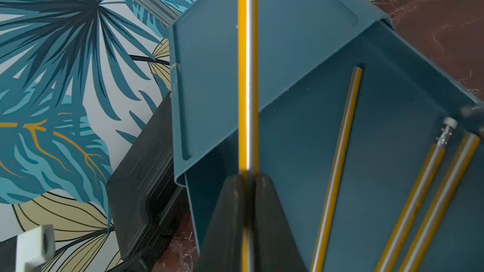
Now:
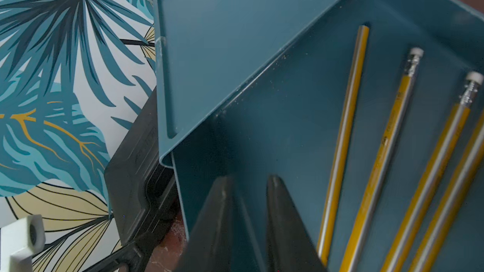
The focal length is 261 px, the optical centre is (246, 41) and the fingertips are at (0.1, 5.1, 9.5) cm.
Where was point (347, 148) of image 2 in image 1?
[340, 175]
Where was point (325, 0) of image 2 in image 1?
[324, 50]
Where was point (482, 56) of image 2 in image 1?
[455, 104]
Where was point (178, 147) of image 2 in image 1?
[192, 168]
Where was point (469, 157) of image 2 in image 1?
[443, 192]
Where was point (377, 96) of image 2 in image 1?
[368, 129]
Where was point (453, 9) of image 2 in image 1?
[428, 68]
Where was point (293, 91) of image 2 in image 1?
[294, 121]
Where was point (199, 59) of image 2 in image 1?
[212, 89]
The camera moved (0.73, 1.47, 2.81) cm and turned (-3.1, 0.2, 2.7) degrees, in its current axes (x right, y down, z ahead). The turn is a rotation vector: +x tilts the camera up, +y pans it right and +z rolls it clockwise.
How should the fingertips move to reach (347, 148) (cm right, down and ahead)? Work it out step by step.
In image 1: (340, 175)
Lens distortion: small
Without the rotation = (340, 175) rotated by (3.1, -0.2, -2.7) degrees = (342, 153)
Parallax in x = 342 - 347 = -5 px, too small to triangulate
Estimated depth ~ 17.2 cm
Right of the camera ~ 6.7 cm
Down from the camera ~ 6.6 cm
From the fingertips = (right, down, depth) - fingertips = (6.7, 6.6, 17.2) - (0.1, 5.1, 9.5) = (6.6, 1.5, 7.7) cm
Would the fingertips close on that exact spot? no
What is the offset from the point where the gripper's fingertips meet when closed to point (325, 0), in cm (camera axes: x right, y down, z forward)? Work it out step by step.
In image 1: (324, 50)
Lens distortion: small, but non-square pixels can throw off triangulation
Estimated depth ~ 14.6 cm
Right of the camera = (x - centre x) * depth / focal length = (325 - 246) * 14.6 / 261 = 4.4 cm
Down from the camera = (y - centre y) * depth / focal length = (0 - 41) * 14.6 / 261 = -2.3 cm
From the fingertips = (right, down, depth) - fingertips = (4.4, -2.3, 14.6) - (0.1, 5.1, 9.5) = (4.3, -7.4, 5.1) cm
Would the fingertips close on that exact spot? no
